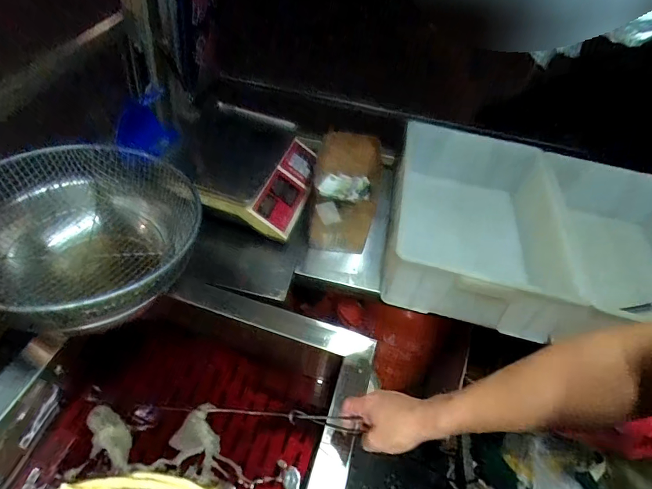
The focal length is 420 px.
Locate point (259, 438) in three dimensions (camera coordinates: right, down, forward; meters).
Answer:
(-0.119, 0.349, 0.749)

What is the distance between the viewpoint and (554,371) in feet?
1.431

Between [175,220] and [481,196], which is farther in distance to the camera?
[481,196]

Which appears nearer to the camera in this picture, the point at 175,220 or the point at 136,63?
the point at 175,220

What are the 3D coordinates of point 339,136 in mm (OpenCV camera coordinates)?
(30, -246, 962)

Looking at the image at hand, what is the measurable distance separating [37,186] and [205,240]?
320 millimetres

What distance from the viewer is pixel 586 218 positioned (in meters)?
1.083

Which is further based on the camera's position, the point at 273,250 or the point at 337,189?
the point at 337,189

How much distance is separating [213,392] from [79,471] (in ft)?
0.781

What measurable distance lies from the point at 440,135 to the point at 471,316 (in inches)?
17.96

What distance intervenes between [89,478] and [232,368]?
27.6 cm

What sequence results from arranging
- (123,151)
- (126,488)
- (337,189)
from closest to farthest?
(126,488) → (123,151) → (337,189)

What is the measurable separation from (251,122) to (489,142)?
589mm

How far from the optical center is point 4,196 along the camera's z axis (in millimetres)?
693

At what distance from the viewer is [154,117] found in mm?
1101

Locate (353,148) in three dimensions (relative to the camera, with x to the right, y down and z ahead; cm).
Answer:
(6.4, -22.3, 97.7)

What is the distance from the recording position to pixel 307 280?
89.2cm

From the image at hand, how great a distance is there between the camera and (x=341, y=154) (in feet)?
3.222

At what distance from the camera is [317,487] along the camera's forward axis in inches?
47.90

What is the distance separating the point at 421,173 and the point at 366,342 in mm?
519

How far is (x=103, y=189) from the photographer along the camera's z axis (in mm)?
782

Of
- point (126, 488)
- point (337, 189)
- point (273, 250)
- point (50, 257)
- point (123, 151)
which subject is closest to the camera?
point (126, 488)

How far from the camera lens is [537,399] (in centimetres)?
44.2
